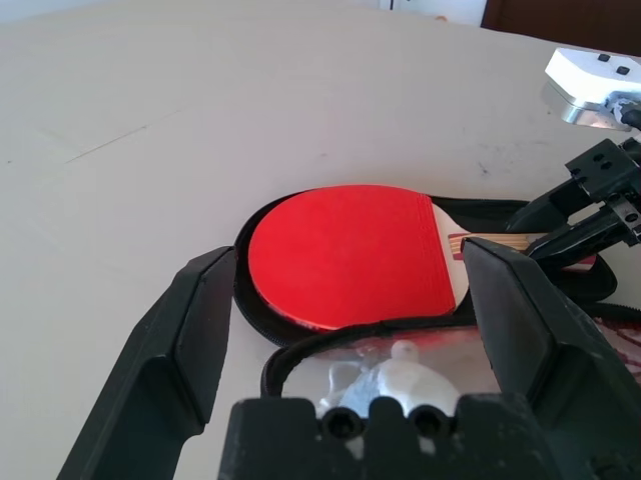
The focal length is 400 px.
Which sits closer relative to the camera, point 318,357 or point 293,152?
point 318,357

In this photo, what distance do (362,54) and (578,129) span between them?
1.087ft

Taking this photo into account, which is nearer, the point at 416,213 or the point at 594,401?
the point at 594,401

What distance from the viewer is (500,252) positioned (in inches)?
4.09

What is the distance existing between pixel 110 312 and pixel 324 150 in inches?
10.18

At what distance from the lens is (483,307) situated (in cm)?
10.6

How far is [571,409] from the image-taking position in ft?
0.245

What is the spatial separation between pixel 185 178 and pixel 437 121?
0.981ft

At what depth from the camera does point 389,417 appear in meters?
0.060

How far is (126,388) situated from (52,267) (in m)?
0.283

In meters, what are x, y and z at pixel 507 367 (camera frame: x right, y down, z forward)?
(0.043, 0.029, 0.091)

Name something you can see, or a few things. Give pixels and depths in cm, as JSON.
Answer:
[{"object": "paddle", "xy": [346, 251], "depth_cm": 30.0}]

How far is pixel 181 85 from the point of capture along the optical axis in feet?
1.745

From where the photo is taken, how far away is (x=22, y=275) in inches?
11.49

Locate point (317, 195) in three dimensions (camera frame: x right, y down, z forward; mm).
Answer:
(-2, -40, 344)

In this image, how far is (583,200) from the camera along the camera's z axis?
287mm

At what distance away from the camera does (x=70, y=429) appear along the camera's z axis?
21.6 cm

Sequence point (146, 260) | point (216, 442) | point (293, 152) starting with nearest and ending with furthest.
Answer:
point (216, 442)
point (146, 260)
point (293, 152)
